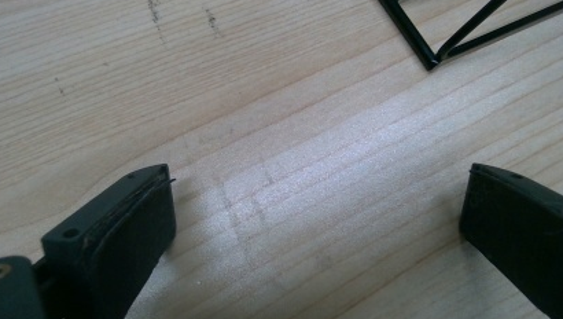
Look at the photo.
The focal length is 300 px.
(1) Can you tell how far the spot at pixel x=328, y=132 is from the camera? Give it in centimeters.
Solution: About 10.8 cm.
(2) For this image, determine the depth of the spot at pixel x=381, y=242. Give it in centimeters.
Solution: About 9.8 cm.
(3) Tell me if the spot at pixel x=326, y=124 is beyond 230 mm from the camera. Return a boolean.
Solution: false
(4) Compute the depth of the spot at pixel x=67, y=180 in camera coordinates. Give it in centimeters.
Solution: 10.7 cm or so.
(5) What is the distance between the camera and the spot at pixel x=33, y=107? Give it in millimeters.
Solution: 115 mm, roughly.
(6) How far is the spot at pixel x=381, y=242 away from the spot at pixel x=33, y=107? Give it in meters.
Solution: Roughly 0.137 m in a straight line.
